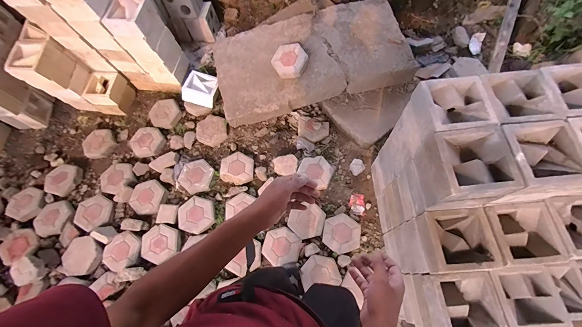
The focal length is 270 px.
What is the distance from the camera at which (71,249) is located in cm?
146.7

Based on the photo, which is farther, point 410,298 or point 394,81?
point 394,81

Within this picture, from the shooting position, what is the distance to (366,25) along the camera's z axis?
5.518 ft

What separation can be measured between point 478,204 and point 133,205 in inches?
66.20

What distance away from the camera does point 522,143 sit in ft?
2.716

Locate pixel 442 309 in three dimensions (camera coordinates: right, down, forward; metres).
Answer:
(0.506, 0.489, 0.887)

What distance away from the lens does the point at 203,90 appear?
1806mm

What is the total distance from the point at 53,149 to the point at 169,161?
0.848 metres

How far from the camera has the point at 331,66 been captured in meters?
1.592

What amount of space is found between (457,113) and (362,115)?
0.766 meters

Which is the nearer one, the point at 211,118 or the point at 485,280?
the point at 485,280

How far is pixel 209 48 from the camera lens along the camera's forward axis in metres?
2.079

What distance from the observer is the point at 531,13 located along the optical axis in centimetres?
169.9

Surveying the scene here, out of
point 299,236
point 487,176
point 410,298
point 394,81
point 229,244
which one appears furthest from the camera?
point 394,81

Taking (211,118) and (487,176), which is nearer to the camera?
(487,176)

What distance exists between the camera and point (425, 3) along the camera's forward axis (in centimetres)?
199.0

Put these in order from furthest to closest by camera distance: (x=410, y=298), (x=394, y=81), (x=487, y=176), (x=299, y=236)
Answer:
(x=394, y=81) → (x=299, y=236) → (x=410, y=298) → (x=487, y=176)

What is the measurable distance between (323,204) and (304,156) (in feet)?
1.066

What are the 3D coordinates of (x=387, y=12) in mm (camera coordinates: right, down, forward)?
(621, -970, 1710)

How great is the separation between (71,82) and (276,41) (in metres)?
1.312

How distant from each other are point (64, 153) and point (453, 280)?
2.283 metres

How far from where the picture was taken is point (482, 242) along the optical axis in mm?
908

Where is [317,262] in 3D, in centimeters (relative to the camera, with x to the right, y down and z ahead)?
(14.1, 52.9, 142.3)
